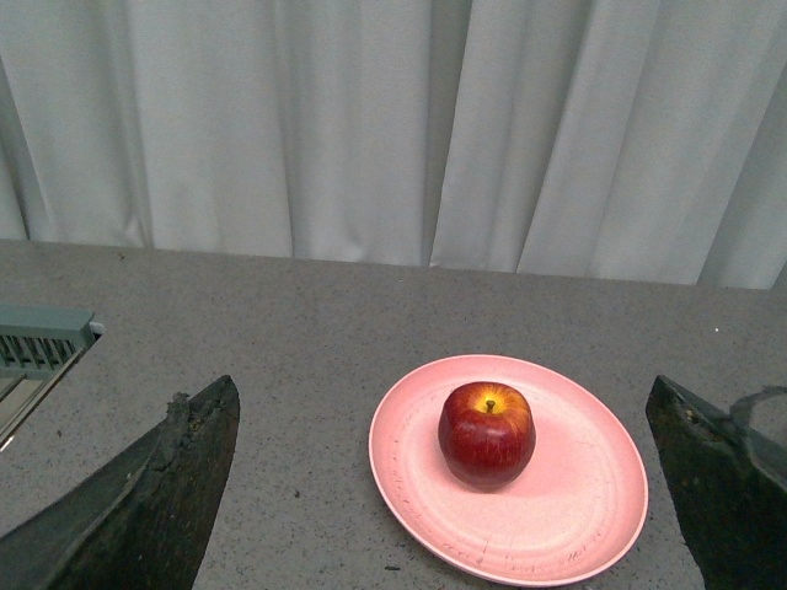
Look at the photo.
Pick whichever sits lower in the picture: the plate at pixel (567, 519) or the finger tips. The plate at pixel (567, 519).
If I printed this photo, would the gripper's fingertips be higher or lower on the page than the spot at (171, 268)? Lower.
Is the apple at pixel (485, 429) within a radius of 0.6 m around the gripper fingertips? Yes.
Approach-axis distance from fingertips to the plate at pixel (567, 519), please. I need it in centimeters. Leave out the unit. 16.4
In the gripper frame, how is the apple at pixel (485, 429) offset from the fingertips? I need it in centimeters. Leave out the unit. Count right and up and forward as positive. (5.8, -19.5, 18.7)
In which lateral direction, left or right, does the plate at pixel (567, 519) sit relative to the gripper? right
